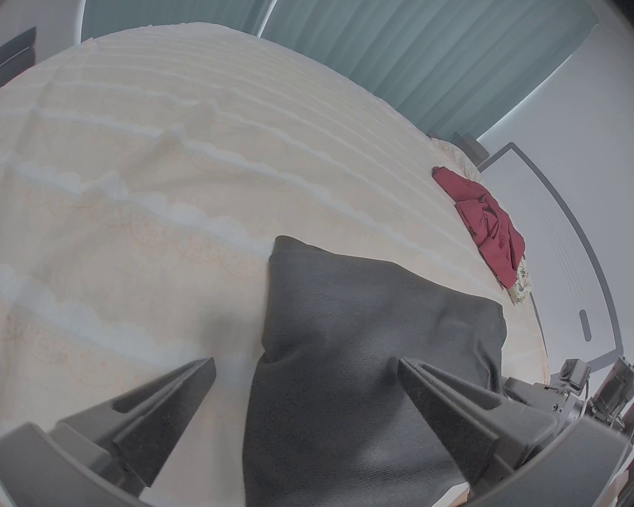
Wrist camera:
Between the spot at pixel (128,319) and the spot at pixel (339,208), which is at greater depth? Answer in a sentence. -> As for the spot at pixel (128,319) and the spot at pixel (339,208), the farther away is the spot at pixel (339,208).
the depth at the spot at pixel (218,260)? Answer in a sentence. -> From where the picture was taken, the spot at pixel (218,260) is about 105 mm away.
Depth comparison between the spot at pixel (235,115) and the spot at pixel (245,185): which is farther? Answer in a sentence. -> Looking at the spot at pixel (235,115) and the spot at pixel (245,185), the one further back is the spot at pixel (235,115).
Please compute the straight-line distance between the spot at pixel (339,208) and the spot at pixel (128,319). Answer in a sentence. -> Measured in 3D, the distance from the spot at pixel (339,208) to the spot at pixel (128,319) is 178 mm.
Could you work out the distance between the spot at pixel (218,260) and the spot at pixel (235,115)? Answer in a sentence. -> The Euclidean distance from the spot at pixel (218,260) to the spot at pixel (235,115) measures 182 mm.
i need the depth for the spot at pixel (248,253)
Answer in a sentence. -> The estimated depth of the spot at pixel (248,253) from the camera is 117 mm.
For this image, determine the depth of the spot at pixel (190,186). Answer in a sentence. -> The spot at pixel (190,186) is at a depth of 118 mm.
